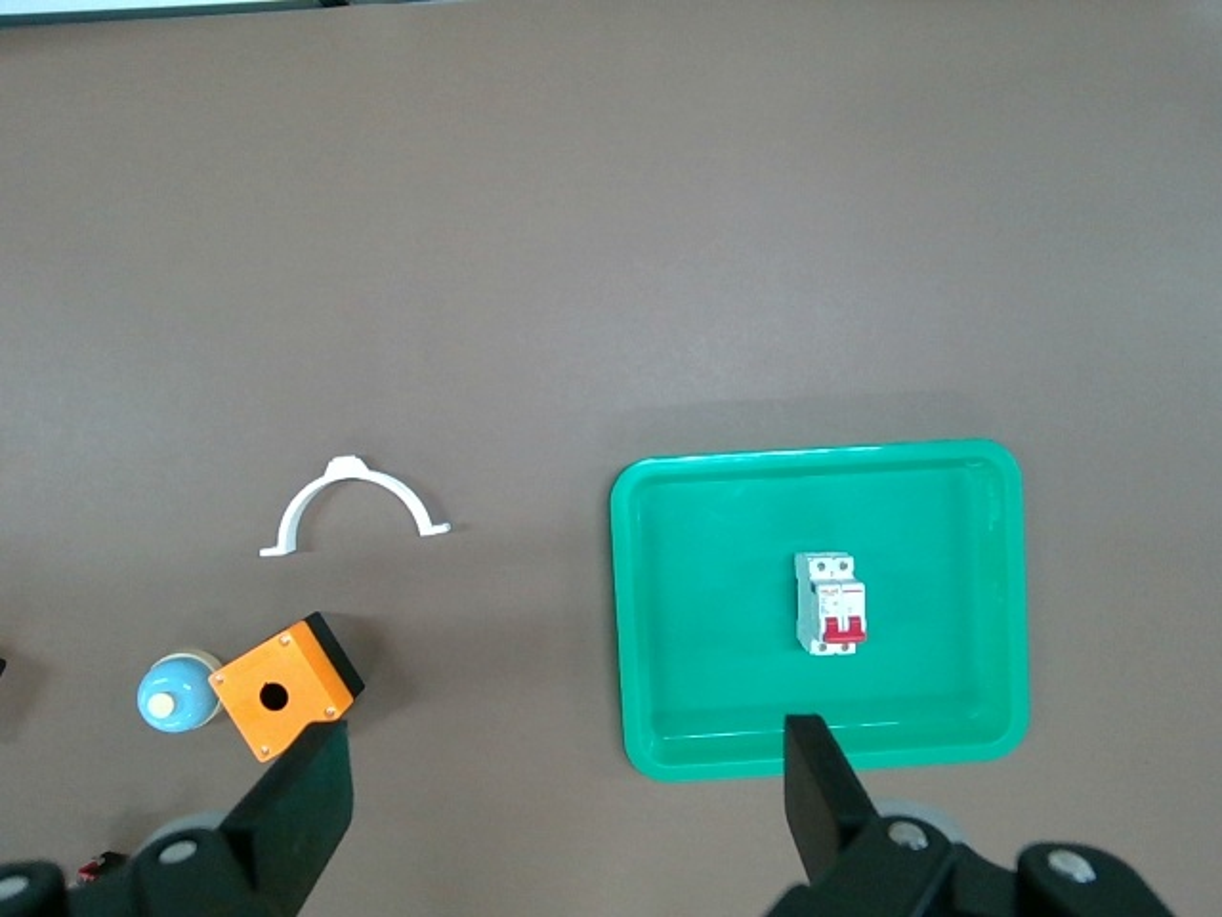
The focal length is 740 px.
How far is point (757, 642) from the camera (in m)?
0.623
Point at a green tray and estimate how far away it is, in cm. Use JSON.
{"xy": [711, 530], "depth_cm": 61.8}
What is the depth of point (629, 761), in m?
0.624
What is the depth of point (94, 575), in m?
0.607
